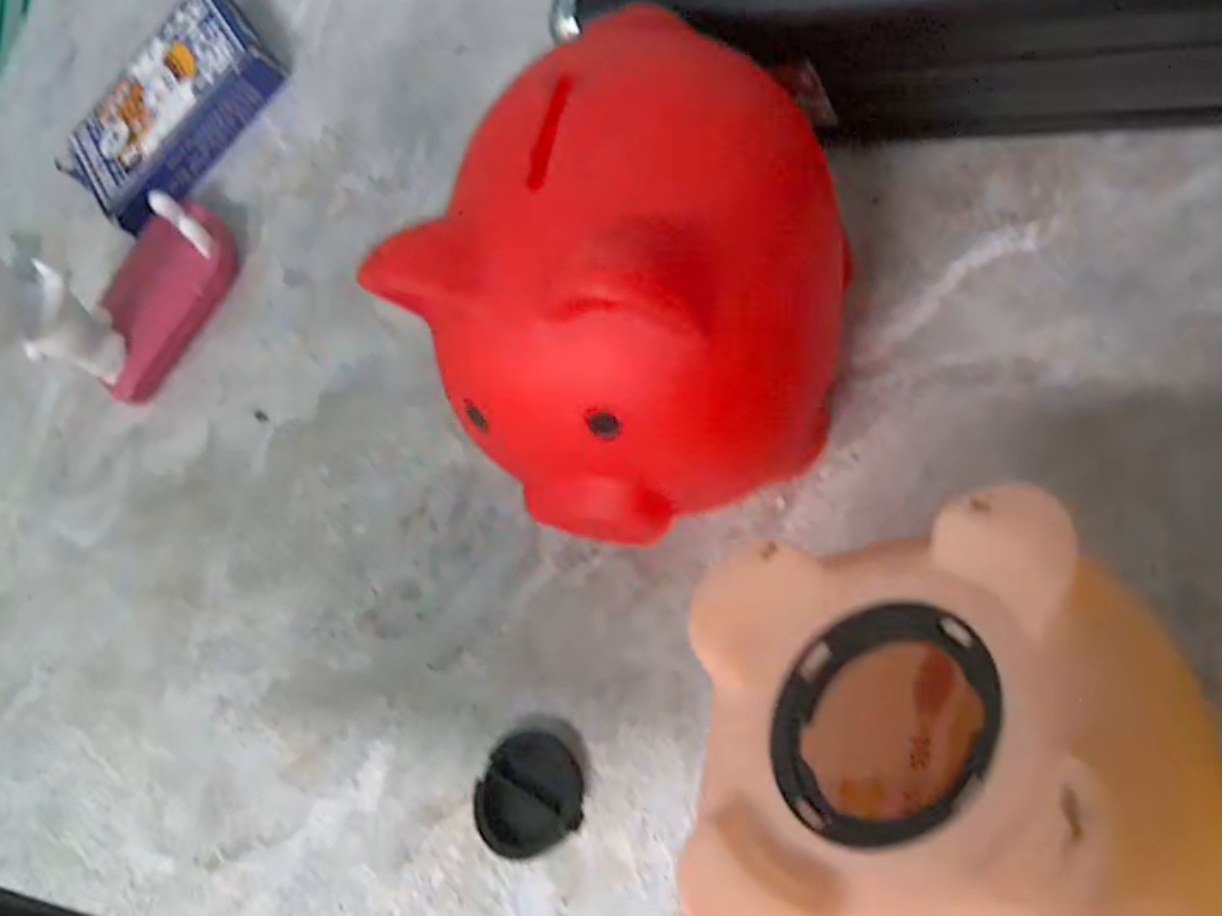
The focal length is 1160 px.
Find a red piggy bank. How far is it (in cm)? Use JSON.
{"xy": [626, 282], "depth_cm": 24.5}
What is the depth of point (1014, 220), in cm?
32.5
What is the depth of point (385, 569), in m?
0.38
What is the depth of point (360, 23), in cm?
46.6
